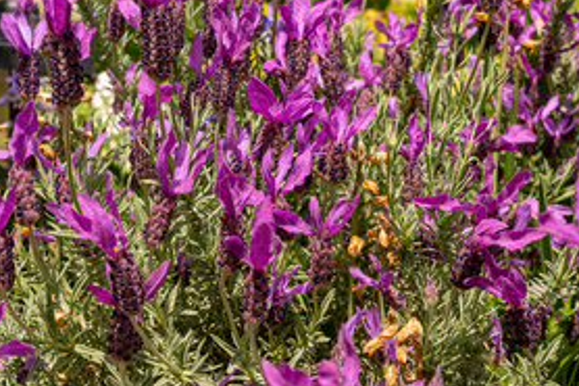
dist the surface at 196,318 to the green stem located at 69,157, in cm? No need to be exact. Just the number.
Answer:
13
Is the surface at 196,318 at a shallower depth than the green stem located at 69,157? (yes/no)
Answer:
No
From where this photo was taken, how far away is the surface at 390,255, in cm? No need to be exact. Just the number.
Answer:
54
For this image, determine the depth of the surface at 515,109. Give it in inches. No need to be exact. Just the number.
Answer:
24
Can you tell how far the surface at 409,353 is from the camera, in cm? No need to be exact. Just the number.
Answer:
50
